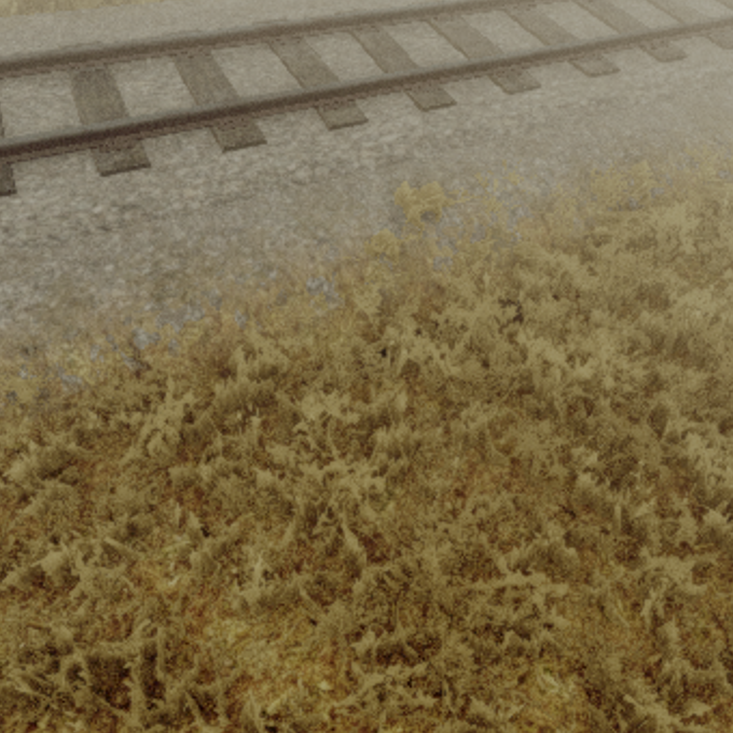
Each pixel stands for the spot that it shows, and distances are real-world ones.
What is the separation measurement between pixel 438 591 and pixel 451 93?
18.1 ft

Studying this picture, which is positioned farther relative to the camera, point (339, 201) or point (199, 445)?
point (339, 201)

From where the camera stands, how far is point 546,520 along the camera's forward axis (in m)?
4.76

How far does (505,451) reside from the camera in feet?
18.0

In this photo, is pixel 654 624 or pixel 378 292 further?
pixel 378 292

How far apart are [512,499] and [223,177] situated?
3884 millimetres

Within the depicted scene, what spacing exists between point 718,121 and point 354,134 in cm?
450

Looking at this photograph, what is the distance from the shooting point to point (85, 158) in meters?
6.58

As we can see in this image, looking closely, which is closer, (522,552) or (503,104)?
(522,552)

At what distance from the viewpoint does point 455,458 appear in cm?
502

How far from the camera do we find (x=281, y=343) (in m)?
5.74

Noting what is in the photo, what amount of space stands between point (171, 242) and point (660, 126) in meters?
5.58

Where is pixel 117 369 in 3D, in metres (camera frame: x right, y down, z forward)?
(-1.85, -0.03, 5.69)

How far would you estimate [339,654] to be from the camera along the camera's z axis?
15.1ft

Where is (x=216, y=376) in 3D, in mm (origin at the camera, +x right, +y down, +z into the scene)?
(-1162, 29, 5874)

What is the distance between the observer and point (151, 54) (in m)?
7.65

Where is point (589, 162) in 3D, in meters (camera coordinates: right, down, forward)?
(2.43, -2.22, 7.02)

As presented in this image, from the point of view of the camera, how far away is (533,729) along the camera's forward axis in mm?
4363

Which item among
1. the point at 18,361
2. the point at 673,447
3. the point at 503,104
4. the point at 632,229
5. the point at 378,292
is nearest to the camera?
the point at 673,447

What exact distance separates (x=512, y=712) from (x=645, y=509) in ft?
5.09

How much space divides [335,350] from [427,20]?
5.51 m

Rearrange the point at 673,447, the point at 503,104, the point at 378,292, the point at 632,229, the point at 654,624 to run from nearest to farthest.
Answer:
the point at 654,624 < the point at 673,447 < the point at 378,292 < the point at 632,229 < the point at 503,104

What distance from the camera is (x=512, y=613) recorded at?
454cm
